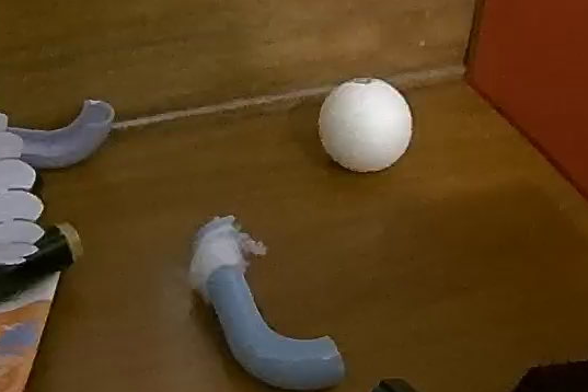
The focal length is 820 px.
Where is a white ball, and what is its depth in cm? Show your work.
Location: (367, 117)
Edges: (319, 125), (412, 125)
Apparent size = 412 − 319 = 93 px
Real size ≈ 4.0 cm
Distance from the camera = focal length × real size ÷ apparent size = 820 × 4.0 ÷ 93 = 35.3 cm
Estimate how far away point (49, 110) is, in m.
0.357
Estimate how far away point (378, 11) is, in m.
0.378
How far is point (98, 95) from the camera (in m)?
0.360
